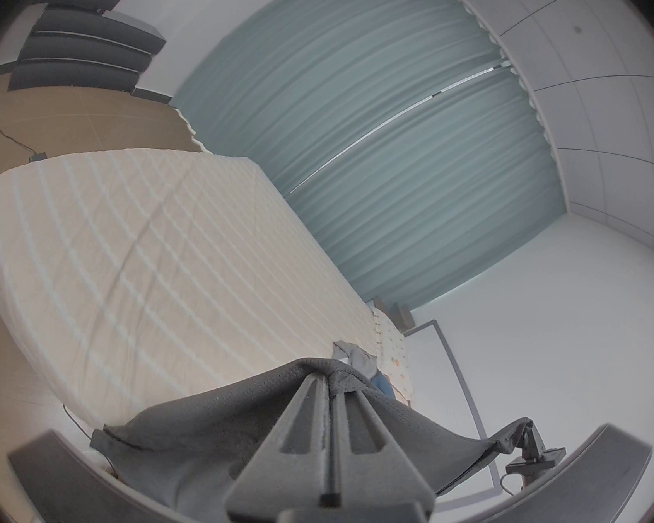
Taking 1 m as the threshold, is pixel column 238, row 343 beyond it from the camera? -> no
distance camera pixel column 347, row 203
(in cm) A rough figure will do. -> 167 cm
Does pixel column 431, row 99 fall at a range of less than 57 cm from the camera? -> no
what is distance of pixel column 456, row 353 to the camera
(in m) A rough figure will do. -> 1.30 m
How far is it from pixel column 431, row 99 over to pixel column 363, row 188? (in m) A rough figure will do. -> 0.96 m
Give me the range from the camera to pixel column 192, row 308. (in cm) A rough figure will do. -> 42 cm
